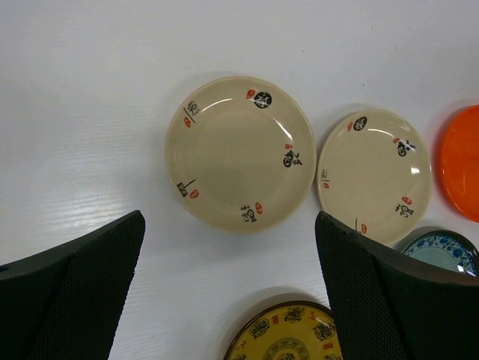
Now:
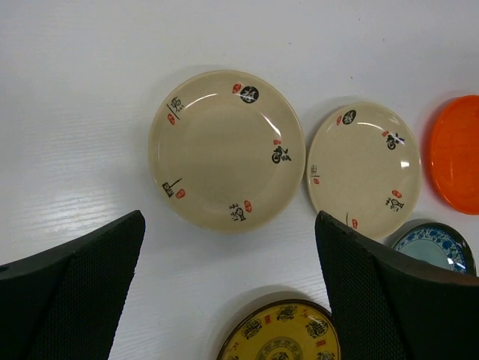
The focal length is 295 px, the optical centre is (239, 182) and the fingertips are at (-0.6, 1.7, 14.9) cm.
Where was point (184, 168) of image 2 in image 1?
[198, 169]
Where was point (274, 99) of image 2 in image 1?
[286, 104]
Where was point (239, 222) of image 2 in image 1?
[249, 223]
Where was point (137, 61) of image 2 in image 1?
[156, 67]
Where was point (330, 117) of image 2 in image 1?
[341, 123]
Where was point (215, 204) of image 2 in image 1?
[227, 205]
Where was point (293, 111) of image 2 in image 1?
[305, 117]
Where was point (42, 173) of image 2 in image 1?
[64, 171]
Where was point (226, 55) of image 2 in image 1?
[241, 62]
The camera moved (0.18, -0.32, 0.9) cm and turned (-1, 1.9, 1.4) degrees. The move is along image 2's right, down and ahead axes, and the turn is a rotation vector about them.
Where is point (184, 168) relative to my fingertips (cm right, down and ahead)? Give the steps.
Same point in image 1: (198, 169)
Lens distortion: small
Without the rotation = (198, 169) rotated by (1, -1.9, -1.4) degrees = (188, 165)
Shift in x = 188 - 184 = 4 px, too small to triangulate
Depth ≈ 27.4 cm
Right of the camera = (x - centre x) × depth / focal length = (184 - 239) × 27.4 / 295 = -5.1 cm
Down from the camera = (y - centre y) × depth / focal length = (168 - 182) × 27.4 / 295 = -1.3 cm
From the fingertips = (right, down, depth) - fingertips = (-5.1, -1.3, 27.4) - (-0.6, 1.7, 14.9) = (-4.5, -3.0, 12.5) cm
Would closing now pinch that exact spot? no
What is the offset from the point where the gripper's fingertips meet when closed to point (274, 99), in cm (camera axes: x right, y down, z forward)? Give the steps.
Same point in image 1: (286, 104)
Lens distortion: small
Without the rotation = (286, 104) rotated by (1, -1.9, -1.4) degrees = (274, 98)
Shift in y = 98 - 99 = -1 px, too small to triangulate
Depth ≈ 29.4 cm
Right of the camera = (x - centre x) × depth / focal length = (274 - 239) × 29.4 / 295 = 3.5 cm
Down from the camera = (y - centre y) × depth / focal length = (99 - 182) × 29.4 / 295 = -8.3 cm
From the fingertips = (right, down, depth) - fingertips = (3.5, -8.3, 29.4) - (-0.6, 1.7, 14.9) = (4.1, -10.0, 14.5) cm
Would closing now pinch that exact spot? no
